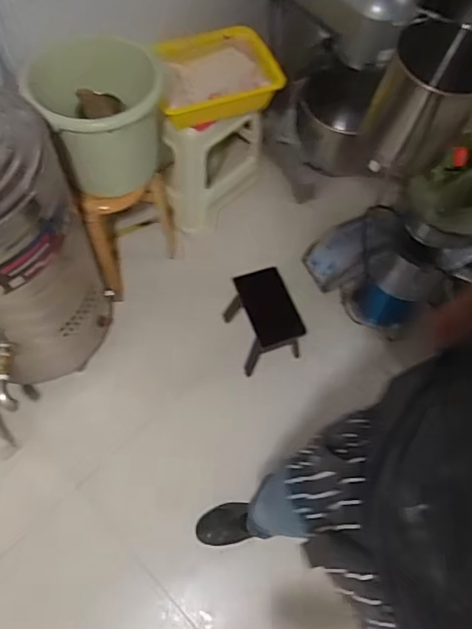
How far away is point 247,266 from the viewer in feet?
6.014

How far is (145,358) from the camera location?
164.9 cm

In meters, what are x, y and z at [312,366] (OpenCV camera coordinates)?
(0.243, 0.165, 1.615)

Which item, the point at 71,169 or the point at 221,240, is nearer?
the point at 71,169

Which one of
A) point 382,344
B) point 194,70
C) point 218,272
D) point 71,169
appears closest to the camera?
point 71,169

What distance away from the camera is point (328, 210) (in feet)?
6.095

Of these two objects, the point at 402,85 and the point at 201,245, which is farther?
the point at 201,245

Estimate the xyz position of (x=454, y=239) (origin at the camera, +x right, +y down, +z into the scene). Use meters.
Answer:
(0.510, -0.176, 1.174)

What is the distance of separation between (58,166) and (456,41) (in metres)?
0.885

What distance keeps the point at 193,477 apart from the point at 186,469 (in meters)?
0.028

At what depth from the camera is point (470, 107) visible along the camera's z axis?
0.939 meters

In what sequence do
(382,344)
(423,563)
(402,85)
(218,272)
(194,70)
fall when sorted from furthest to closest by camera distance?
(218,272)
(382,344)
(194,70)
(402,85)
(423,563)

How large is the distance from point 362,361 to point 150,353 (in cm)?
68.1

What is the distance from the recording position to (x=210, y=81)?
142.6cm

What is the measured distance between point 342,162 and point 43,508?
143.7cm

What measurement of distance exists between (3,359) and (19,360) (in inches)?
4.34

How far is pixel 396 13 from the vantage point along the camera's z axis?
1.447 metres

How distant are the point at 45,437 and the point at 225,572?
61.3cm

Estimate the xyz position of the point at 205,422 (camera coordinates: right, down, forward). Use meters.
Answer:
(-0.092, 0.326, 1.554)

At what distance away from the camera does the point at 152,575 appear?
1339 mm

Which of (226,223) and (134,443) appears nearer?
(134,443)

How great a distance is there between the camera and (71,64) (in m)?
1.143

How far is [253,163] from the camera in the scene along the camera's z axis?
1.743 meters
